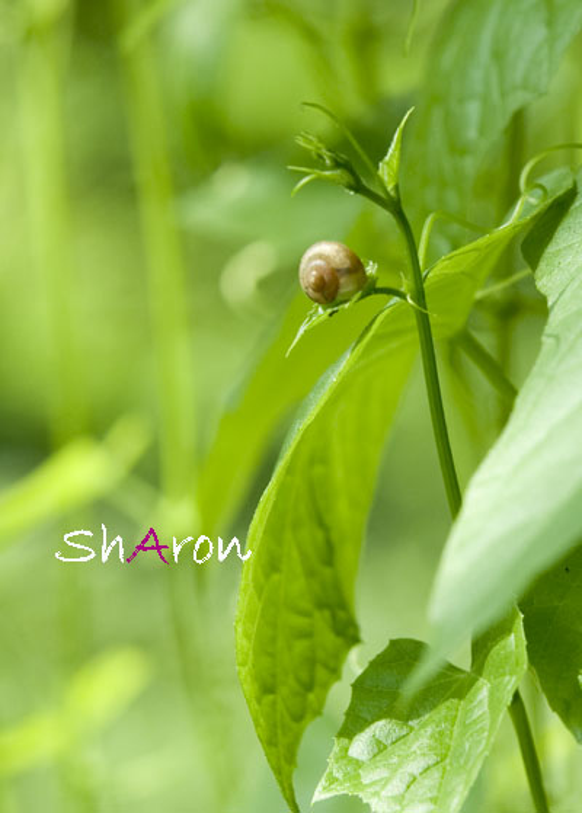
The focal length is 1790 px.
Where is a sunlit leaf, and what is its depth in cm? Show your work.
Pixel: (332, 511)
Opposite edges: (284, 794), (502, 227)
Size in the image = sqrt((502 - 284)^2 + (794 - 227)^2) = 607 px
True size ≈ 12.0 cm
Distance = focal length * true size / size in the image = 1790 * 12.0 / 607 = 35.4 cm
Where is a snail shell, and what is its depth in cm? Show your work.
Pixel: (331, 272)
Opposite edges: (300, 266), (367, 279)
Size in the image = sqrt((367 - 300)^2 + (279 - 266)^2) = 68 px
True size ≈ 1.1 cm
Distance = focal length * true size / size in the image = 1790 * 1.1 / 68 = 29.0 cm
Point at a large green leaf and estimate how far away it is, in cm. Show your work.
Pixel: (424, 726)
Opposite edges: (315, 800), (524, 640)
Size in the image = sqrt((524 - 315)^2 + (800 - 640)^2) = 263 px
True size ≈ 4.4 cm
Distance = focal length * true size / size in the image = 1790 * 4.4 / 263 = 29.9 cm
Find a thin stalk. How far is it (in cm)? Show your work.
Pixel: (427, 354)
Opposite edges: (392, 202), (456, 514)
Size in the image = sqrt((456 - 392)^2 + (514 - 202)^2) = 318 px
True size ≈ 5.3 cm
Distance = focal length * true size / size in the image = 1790 * 5.3 / 318 = 29.8 cm
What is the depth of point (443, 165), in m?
0.398
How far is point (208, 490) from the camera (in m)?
0.474
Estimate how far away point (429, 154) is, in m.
0.401
